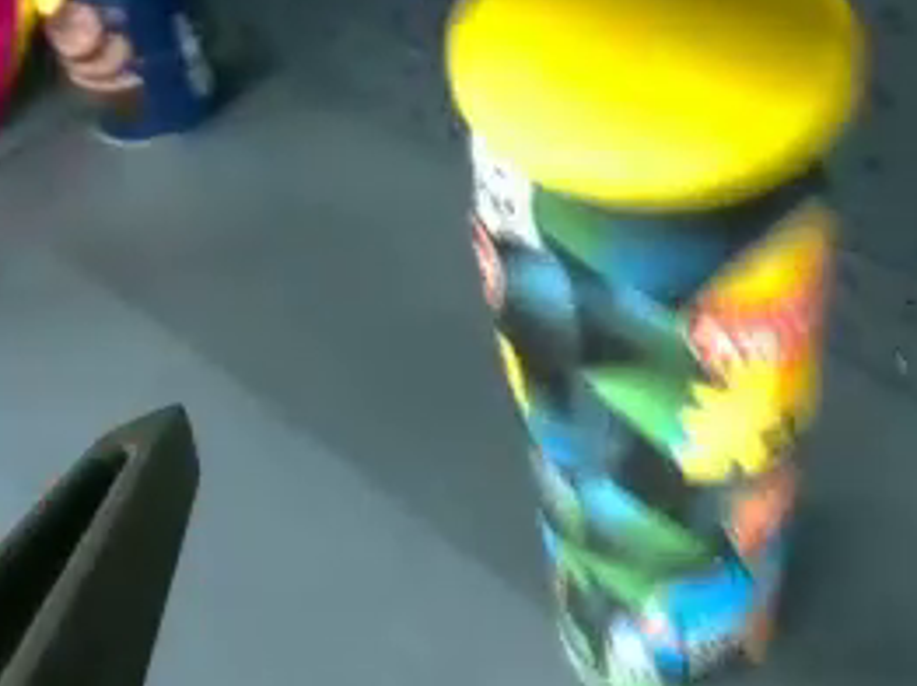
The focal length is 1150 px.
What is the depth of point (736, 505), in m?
0.266
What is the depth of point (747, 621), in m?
0.317
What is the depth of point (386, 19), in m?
0.490
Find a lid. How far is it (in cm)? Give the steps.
Location: (656, 47)
Edges: (449, 71), (859, 71)
Apparent size = 859 - 449 = 410 px
True size ~ 6.7 cm
Distance from the camera = focal length * true size / apparent size = 1150 * 6.7 / 410 = 18.8 cm
